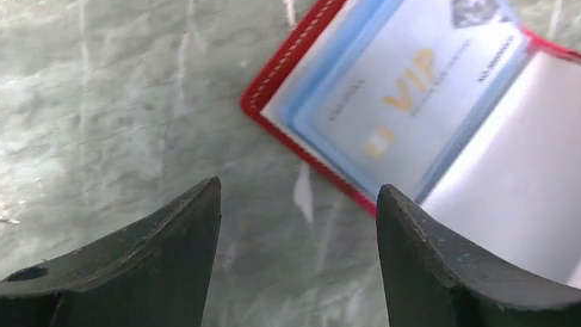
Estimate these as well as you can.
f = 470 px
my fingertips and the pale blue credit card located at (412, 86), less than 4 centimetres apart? no
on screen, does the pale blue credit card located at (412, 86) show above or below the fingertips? above
